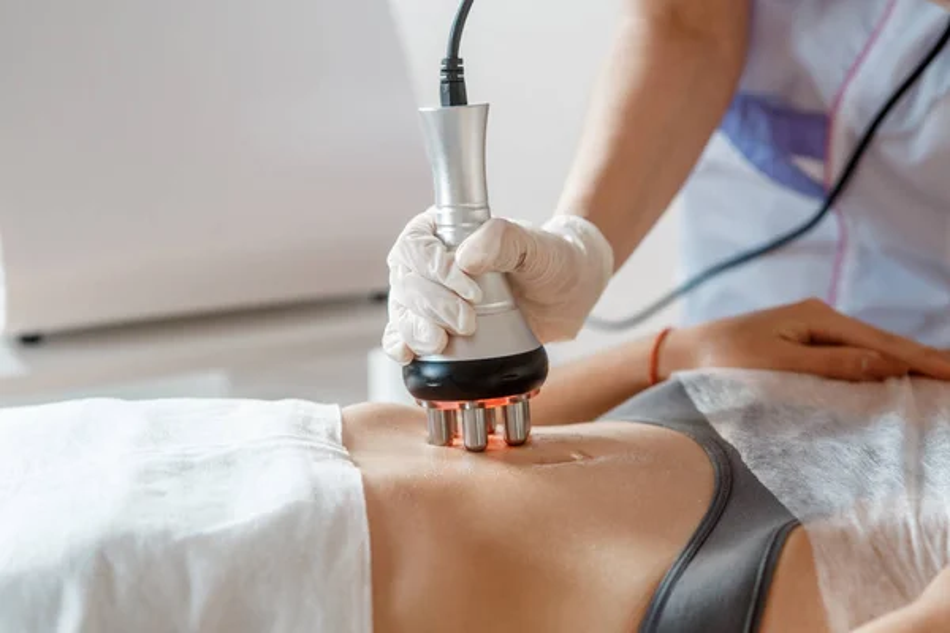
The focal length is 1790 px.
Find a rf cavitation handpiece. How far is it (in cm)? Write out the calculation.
Pixel: (501, 333)
Endpoints: (456, 108), (485, 447)
Span in the image = sqrt((485 - 456)**2 + (447 - 108)**2) = 340 px
Real span ~ 19.4 cm
Distance from the camera = focal length * real span / span in the image = 1790 * 19.4 / 340 = 102.1 cm
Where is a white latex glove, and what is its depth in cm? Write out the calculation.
Pixel: (497, 246)
Endpoints: (390, 298), (611, 258)
Span in the image = sqrt((611 - 390)**2 + (298 - 258)**2) = 225 px
Real span ~ 13.3 cm
Distance from the camera = focal length * real span / span in the image = 1790 * 13.3 / 225 = 105.8 cm
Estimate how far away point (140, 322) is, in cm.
143.6
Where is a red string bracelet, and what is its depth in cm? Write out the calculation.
Pixel: (657, 356)
Endpoints: (649, 385), (664, 329)
Span in the image = sqrt((664 - 649)**2 + (385 - 329)**2) = 58 px
Real span ~ 4.0 cm
Distance from the camera = focal length * real span / span in the image = 1790 * 4.0 / 58 = 123.4 cm
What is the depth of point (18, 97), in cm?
129.4
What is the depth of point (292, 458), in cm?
100.8
